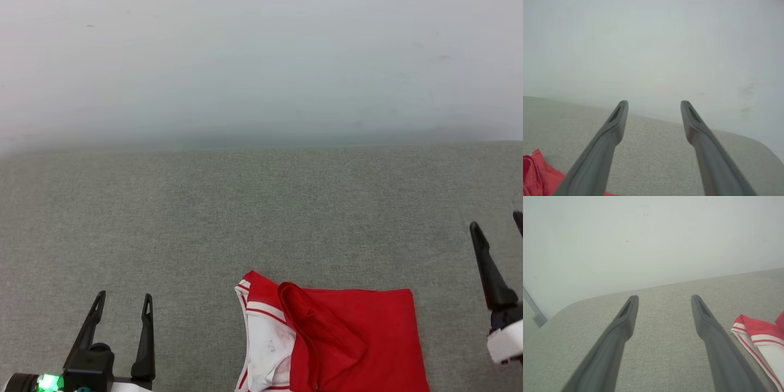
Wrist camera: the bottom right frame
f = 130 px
* **camera-to-spot at (618,358) distance:** 73 mm.
* **the spot at (685,306) or the spot at (598,373) farther away:** The spot at (685,306).
* **the spot at (676,249) distance from lens:** 626 mm.
* **the spot at (680,310) camera depth:** 331 mm.
